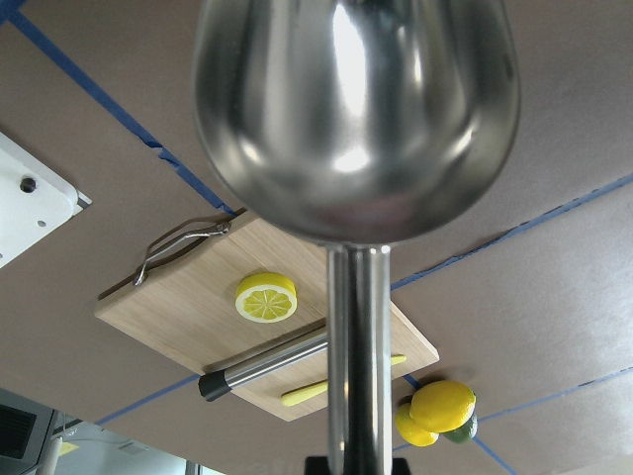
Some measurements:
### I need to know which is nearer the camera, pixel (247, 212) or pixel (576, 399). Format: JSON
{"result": "pixel (247, 212)"}

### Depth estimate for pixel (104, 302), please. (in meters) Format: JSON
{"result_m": 0.453}

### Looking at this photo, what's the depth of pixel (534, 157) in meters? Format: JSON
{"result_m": 0.393}

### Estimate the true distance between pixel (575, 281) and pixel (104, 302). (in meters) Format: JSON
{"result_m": 0.507}

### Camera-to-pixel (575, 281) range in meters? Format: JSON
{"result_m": 0.517}

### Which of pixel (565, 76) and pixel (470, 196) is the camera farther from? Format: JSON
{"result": "pixel (565, 76)"}

